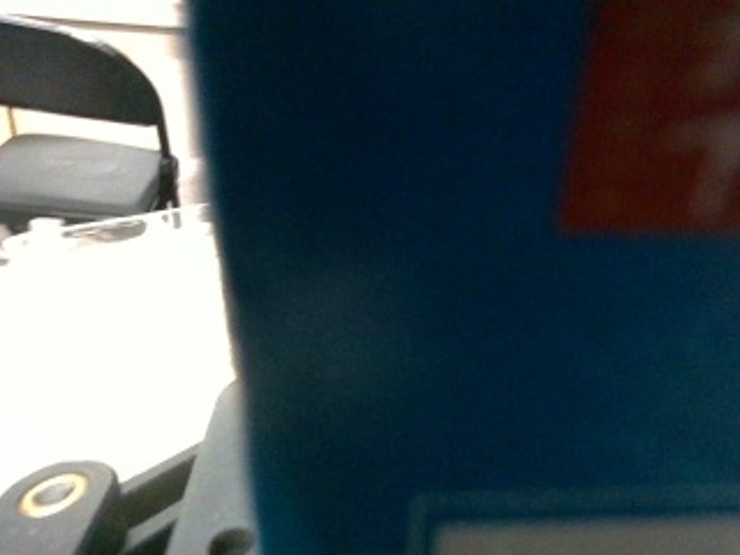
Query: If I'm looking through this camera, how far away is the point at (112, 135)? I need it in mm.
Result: The distance from the camera to the point at (112, 135) is 1365 millimetres.
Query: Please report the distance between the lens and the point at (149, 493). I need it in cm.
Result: The point at (149, 493) lies at roughly 6.9 centimetres from the camera.
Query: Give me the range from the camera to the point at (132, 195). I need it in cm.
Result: The range from the camera to the point at (132, 195) is 106.3 centimetres.
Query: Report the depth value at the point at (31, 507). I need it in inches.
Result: In camera coordinates, the point at (31, 507) has a depth of 2.4 inches.
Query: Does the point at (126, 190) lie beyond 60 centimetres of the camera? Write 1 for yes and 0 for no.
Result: 1
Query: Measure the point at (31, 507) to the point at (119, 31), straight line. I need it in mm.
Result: distance from the point at (31, 507) to the point at (119, 31) is roughly 1587 millimetres
